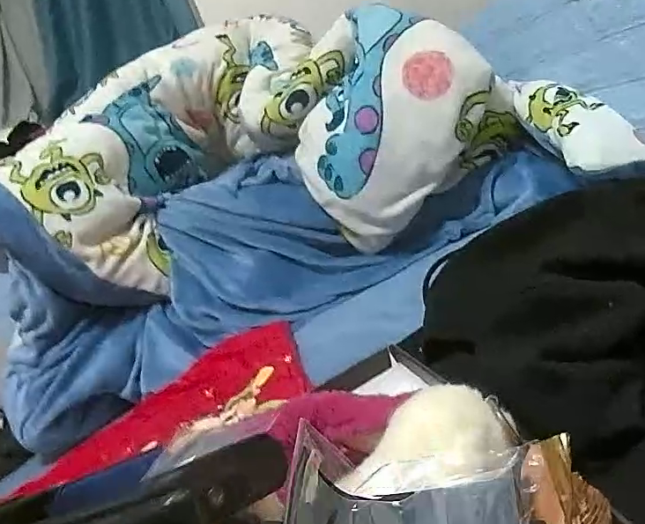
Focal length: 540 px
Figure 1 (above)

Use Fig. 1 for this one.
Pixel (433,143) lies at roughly 0.76 m from the camera.
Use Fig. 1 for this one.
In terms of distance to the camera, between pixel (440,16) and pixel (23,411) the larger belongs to pixel (440,16).
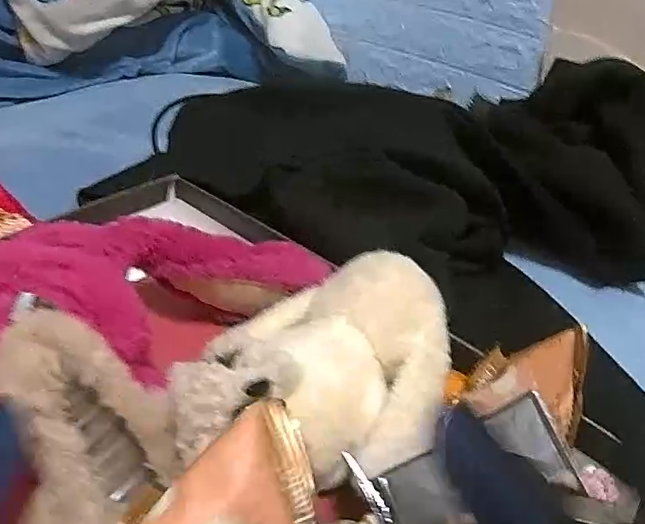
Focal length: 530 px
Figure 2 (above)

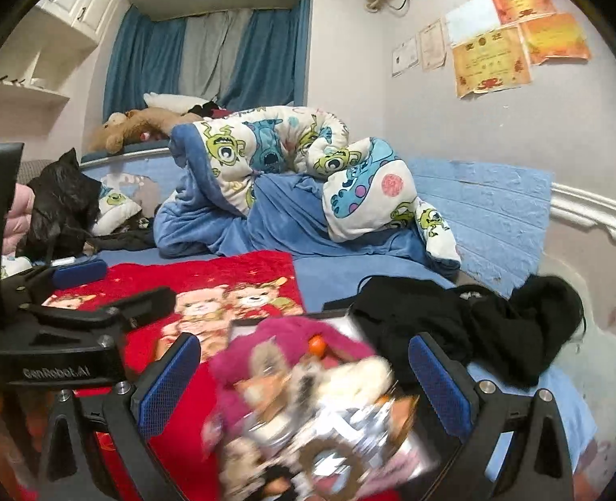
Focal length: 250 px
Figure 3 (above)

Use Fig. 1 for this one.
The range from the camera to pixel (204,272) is 0.89 m.
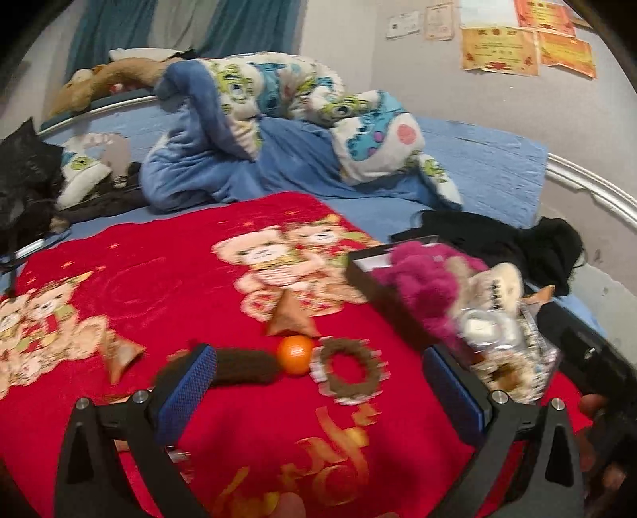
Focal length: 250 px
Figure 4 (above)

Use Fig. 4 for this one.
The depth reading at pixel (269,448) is 0.15 m.
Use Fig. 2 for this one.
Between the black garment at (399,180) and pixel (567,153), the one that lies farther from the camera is pixel (567,153).
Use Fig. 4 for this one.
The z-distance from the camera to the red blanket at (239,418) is 0.17 m.
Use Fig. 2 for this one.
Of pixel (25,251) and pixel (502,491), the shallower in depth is pixel (502,491).
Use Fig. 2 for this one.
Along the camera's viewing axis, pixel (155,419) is 0.14 m out.
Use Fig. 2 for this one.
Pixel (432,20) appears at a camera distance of 0.70 m.
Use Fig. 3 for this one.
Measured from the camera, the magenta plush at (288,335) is 0.32 m away.
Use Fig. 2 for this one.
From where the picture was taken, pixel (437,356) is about 0.18 m away.
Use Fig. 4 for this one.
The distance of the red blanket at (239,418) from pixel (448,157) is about 1.09 m.
